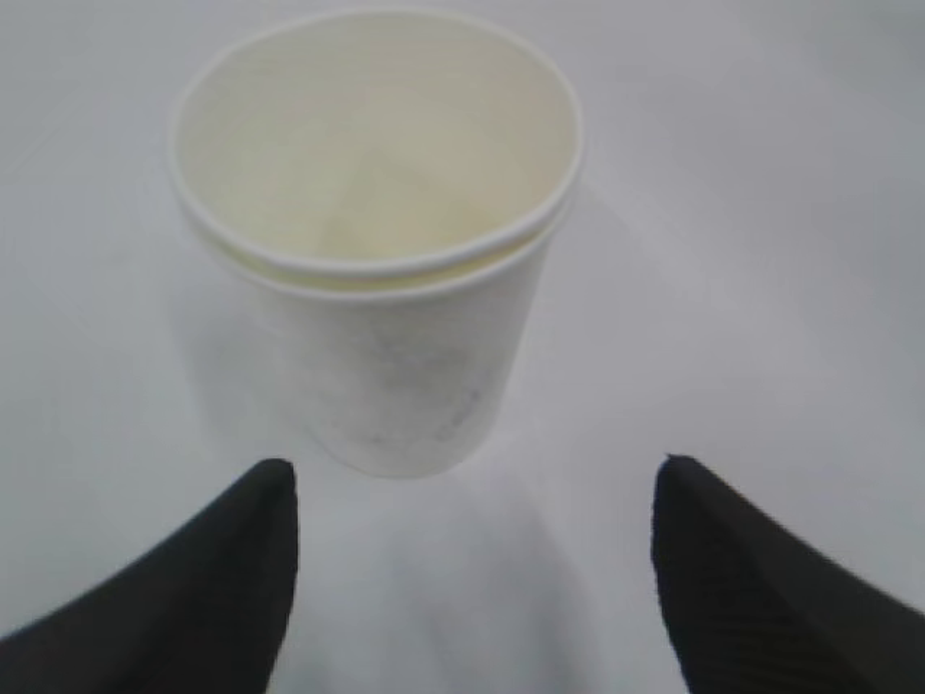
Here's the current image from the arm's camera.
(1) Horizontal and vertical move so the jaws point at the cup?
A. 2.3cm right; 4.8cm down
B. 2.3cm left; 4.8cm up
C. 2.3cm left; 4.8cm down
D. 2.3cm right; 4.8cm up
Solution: B
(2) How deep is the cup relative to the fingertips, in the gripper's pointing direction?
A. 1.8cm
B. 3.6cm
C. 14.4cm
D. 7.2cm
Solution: D
